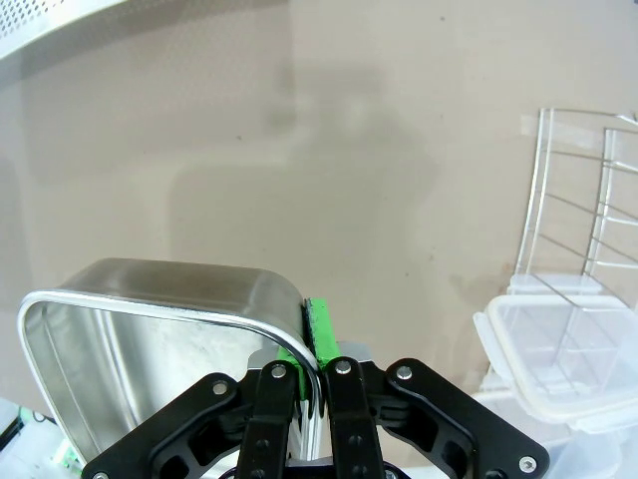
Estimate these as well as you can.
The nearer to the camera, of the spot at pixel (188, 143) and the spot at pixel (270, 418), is the spot at pixel (270, 418).
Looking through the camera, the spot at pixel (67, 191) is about 11.6 inches away.
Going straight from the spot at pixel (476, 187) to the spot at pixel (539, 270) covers 4.4 inches.
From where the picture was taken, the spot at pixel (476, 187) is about 11.4 inches away.
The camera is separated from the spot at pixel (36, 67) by 10.3 inches.
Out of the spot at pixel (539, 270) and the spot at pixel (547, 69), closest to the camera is the spot at pixel (547, 69).
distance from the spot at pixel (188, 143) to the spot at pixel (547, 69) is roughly 13.0 inches
